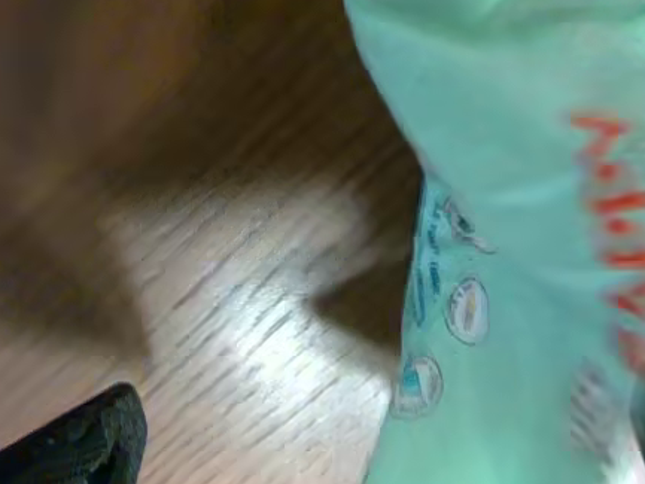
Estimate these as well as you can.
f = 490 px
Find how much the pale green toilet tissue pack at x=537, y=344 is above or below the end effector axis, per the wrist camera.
2.1cm up
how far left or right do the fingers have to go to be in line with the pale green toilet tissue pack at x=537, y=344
2.8cm right
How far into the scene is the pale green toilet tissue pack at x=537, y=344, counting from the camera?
8.2cm
